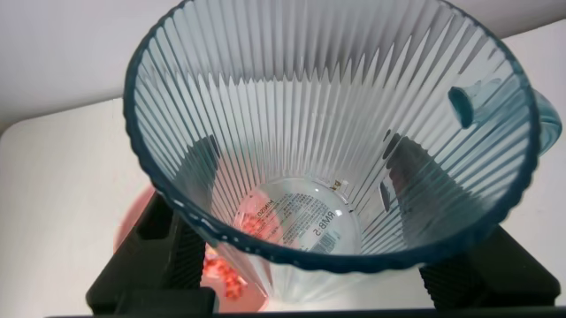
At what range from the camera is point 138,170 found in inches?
13.91

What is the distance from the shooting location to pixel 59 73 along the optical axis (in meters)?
0.354

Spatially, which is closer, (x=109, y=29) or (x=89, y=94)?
(x=109, y=29)

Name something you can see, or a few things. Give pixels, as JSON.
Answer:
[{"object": "cup", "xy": [332, 132]}]

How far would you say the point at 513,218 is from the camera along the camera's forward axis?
28.1 centimetres

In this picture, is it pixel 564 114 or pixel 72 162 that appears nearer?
pixel 564 114

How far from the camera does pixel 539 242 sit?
27.1 cm

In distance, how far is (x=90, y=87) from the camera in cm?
38.2

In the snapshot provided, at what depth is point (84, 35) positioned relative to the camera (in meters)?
0.312

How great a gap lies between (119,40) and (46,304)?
303mm

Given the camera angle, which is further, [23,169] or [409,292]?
[23,169]

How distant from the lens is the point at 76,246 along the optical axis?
328 millimetres

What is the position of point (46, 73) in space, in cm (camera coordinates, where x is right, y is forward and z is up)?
(-28.7, 35.1, 10.5)

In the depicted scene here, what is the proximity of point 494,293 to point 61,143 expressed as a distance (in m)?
0.470

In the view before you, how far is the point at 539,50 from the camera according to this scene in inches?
13.54

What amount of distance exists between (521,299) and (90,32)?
0.396m

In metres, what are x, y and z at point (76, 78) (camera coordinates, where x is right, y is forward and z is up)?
(-0.260, 0.366, 0.103)

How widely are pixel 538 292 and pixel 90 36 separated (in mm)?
401
